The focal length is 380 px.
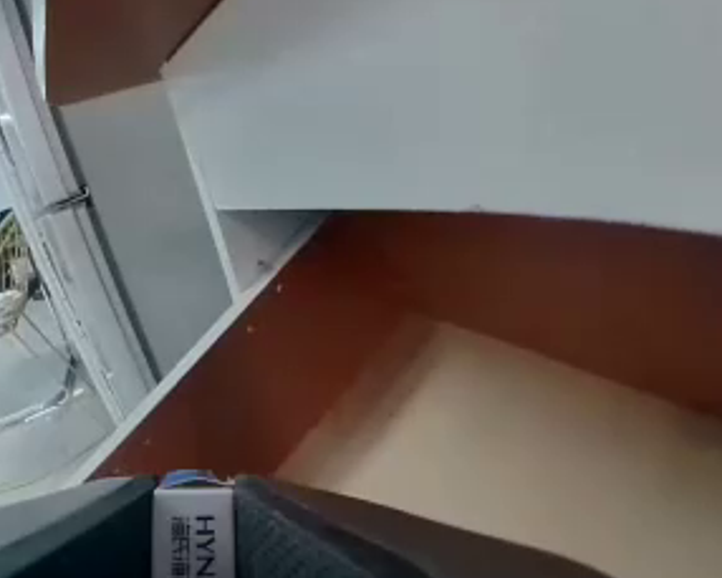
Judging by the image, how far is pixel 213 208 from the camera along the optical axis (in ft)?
0.612

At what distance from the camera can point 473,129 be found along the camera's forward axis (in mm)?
79

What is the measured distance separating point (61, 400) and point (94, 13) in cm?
160.8

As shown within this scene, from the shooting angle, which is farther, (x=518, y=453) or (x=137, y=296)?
(x=137, y=296)

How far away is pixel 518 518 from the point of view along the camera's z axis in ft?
0.553

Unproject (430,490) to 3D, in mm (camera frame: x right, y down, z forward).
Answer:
(40, 100, 194)

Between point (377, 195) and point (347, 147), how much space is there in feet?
0.051

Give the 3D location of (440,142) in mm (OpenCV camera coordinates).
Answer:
(18, -31, 86)

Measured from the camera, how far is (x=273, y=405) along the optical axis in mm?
223

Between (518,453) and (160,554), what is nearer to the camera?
(160,554)

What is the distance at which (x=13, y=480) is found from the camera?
84.2cm

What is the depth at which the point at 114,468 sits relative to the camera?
0.524 feet

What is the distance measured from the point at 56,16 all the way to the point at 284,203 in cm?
9.9

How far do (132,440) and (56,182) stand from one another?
1.303 feet

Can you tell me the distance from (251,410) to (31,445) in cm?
141.4

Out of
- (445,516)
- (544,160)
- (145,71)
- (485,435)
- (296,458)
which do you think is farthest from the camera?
(296,458)

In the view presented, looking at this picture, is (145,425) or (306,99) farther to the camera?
(145,425)

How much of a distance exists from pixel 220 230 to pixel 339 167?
0.339ft

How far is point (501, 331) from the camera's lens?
0.764 ft

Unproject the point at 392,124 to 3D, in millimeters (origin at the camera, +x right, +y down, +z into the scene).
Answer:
(9, -38, 92)

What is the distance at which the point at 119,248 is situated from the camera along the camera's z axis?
45.3 centimetres

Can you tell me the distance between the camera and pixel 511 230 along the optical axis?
177 mm

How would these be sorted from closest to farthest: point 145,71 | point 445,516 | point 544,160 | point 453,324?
point 544,160 < point 145,71 < point 445,516 < point 453,324
